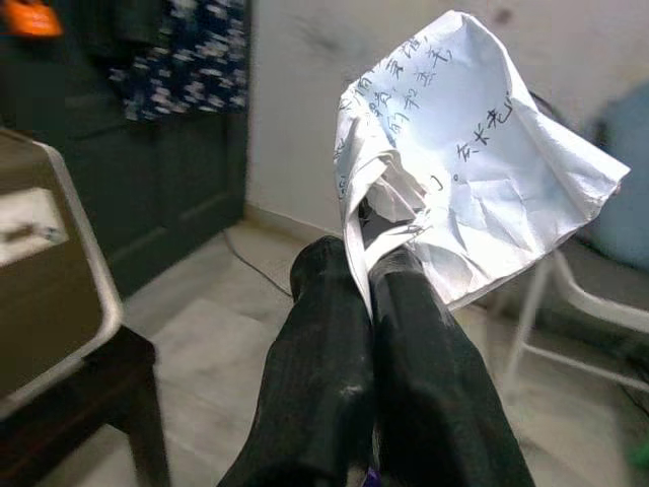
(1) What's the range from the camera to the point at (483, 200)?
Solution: 11.0 cm.
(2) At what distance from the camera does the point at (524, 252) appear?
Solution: 10.3 cm.
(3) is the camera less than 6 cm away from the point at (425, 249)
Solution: No.
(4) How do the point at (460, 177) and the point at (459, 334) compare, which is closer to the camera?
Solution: The point at (459, 334).
